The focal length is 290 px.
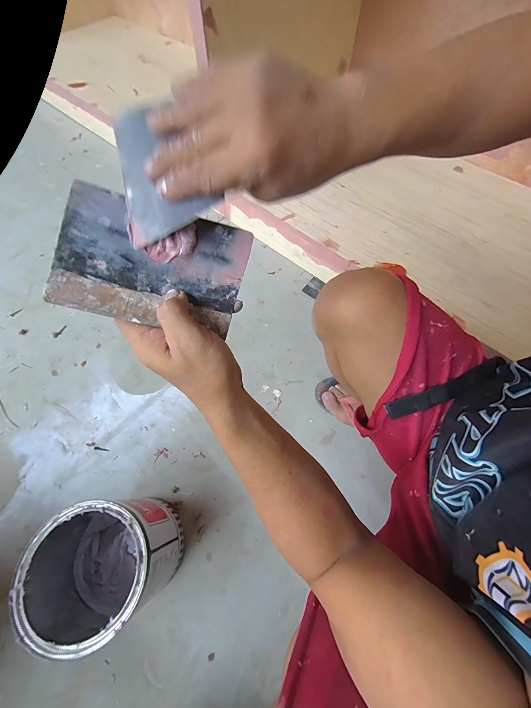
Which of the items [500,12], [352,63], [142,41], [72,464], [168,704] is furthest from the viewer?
[142,41]

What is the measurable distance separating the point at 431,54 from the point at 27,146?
1389 millimetres

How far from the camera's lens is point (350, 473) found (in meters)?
0.619

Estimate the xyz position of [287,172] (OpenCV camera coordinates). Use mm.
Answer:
(15, -121, 191)

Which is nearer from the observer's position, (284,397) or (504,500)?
(504,500)

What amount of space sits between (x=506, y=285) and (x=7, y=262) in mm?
1409

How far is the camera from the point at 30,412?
0.648 m

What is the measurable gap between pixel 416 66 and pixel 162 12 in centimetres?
110.9

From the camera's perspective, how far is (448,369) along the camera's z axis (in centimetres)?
34.6

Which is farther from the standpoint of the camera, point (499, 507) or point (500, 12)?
point (500, 12)

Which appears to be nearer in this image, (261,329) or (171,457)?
(171,457)

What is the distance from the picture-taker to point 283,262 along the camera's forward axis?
2.820 feet

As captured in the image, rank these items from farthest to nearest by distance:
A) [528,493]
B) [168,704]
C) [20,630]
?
[168,704]
[20,630]
[528,493]

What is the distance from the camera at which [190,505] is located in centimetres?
57.7

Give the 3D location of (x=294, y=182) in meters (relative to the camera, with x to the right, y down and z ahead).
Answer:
(0.021, -0.122, 0.205)

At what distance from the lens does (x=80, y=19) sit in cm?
145.4

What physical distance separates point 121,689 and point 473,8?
153.7 centimetres

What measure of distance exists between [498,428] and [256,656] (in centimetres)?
57.6

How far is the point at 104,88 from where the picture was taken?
1.074 m

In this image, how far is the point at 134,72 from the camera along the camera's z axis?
1.118 m

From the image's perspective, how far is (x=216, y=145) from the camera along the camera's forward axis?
0.183 metres

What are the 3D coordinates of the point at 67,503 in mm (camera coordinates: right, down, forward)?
(-394, 298, 571)

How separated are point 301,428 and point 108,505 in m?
0.393
